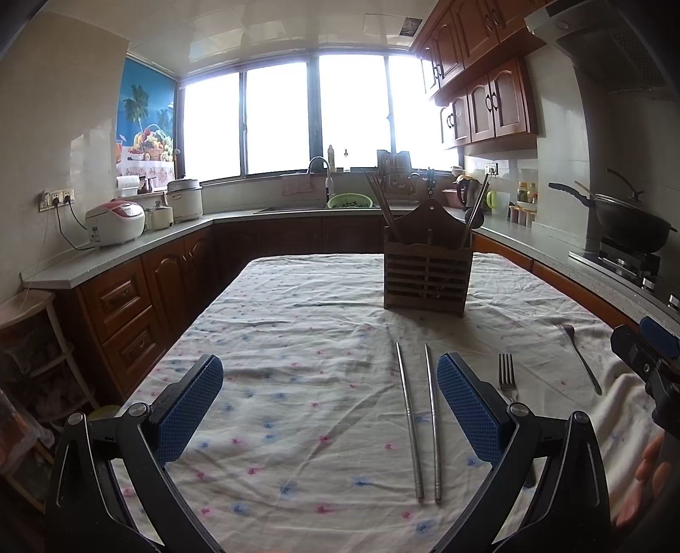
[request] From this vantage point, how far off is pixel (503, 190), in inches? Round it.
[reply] approximately 56in
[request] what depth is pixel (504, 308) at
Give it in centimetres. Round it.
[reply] approximately 40cm
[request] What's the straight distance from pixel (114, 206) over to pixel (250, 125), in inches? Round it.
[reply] approximately 61in
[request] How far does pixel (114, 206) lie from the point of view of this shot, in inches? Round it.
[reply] approximately 36in
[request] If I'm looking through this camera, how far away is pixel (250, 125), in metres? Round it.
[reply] approximately 2.02m
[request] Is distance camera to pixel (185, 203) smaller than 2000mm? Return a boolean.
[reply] true
